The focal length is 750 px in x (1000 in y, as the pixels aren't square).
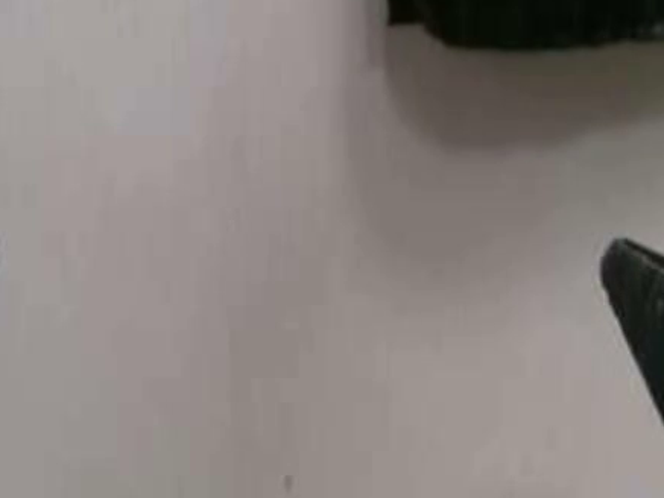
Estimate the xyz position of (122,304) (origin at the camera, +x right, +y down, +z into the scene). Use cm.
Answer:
(-13.3, 2.6, 45.3)

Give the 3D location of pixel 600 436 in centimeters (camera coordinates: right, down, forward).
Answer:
(17.5, 9.3, 51.6)

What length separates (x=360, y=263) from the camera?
1.490 feet

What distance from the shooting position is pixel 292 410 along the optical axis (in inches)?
19.32

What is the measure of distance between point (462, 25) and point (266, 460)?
0.861ft

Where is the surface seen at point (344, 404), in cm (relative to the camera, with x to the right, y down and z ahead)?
(0.6, 7.7, 49.2)

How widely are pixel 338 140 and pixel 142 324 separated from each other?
0.153 m

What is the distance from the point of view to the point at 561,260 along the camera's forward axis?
464 millimetres

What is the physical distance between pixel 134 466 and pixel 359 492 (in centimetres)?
15.7

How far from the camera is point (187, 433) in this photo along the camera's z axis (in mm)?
493

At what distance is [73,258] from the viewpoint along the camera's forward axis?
1.443 feet

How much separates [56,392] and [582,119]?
34.8cm

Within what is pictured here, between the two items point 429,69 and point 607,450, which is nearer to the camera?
point 429,69

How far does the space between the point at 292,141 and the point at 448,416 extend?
0.180 metres

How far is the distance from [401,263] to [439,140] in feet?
0.203

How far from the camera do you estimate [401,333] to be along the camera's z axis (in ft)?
1.557

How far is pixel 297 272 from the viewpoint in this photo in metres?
0.453

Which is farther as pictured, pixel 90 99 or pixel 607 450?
pixel 607 450

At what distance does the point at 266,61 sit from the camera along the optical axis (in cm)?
40.4

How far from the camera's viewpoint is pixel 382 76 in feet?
1.353

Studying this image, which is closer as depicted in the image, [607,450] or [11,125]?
[11,125]
